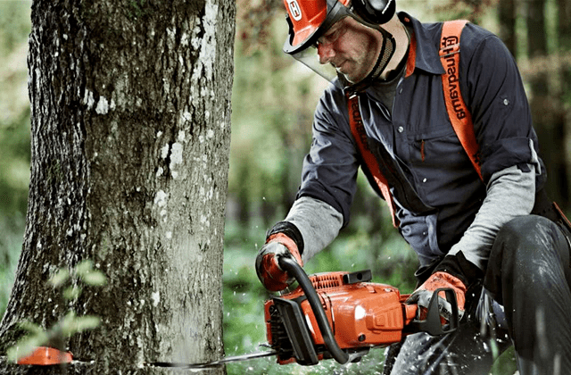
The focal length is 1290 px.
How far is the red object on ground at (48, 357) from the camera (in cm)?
372.1
